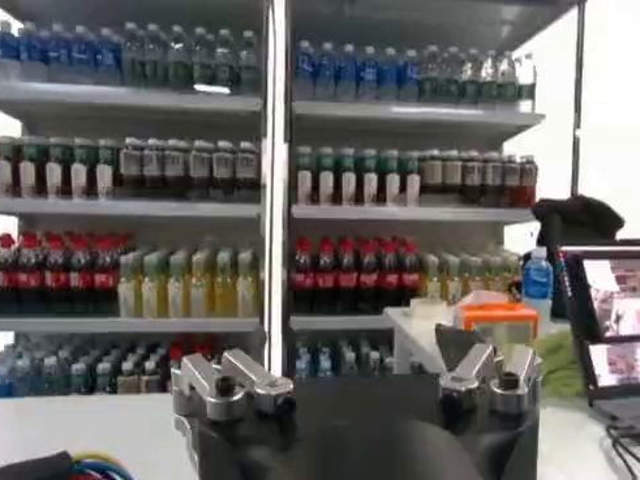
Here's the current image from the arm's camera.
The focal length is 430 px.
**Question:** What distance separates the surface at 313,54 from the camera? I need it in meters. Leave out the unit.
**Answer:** 1.41

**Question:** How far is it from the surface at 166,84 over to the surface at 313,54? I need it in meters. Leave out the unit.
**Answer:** 0.49

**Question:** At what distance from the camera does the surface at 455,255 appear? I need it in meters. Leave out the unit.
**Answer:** 1.50

